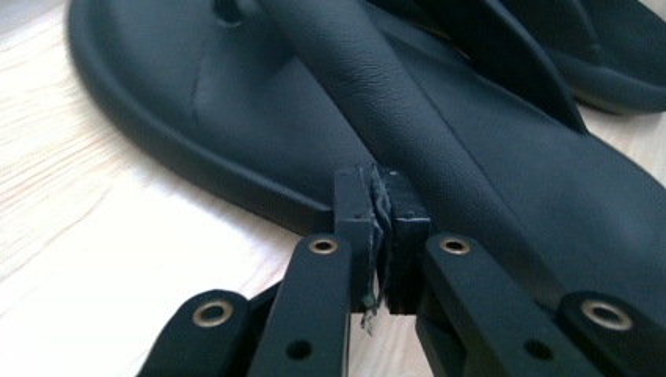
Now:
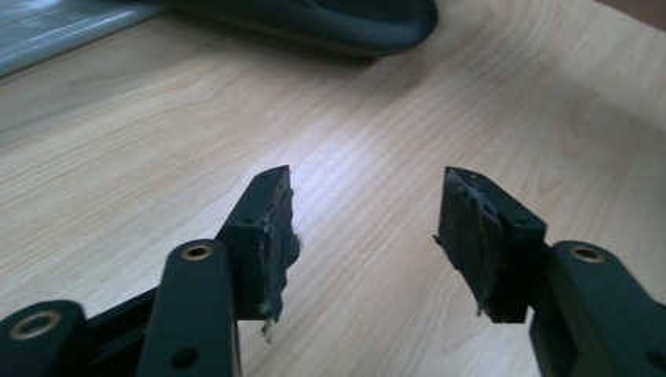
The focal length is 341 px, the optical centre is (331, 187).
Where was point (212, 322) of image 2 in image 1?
on the gripper
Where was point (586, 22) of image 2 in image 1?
out of view
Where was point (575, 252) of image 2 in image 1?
on the gripper
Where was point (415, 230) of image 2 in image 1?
hidden
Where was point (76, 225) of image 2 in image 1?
out of view
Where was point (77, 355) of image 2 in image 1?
on the gripper
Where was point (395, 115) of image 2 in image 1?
hidden
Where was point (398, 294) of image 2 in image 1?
hidden
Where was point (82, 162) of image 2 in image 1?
out of view
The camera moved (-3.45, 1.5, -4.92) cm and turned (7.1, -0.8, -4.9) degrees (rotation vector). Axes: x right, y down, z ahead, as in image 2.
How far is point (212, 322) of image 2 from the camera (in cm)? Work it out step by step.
Same point in image 1: it moves with the camera, so can't triangulate
Depth ~ 5.4 cm
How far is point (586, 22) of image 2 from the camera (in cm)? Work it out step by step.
Same point in image 1: out of view, so can't triangulate
Depth ~ 35.4 cm
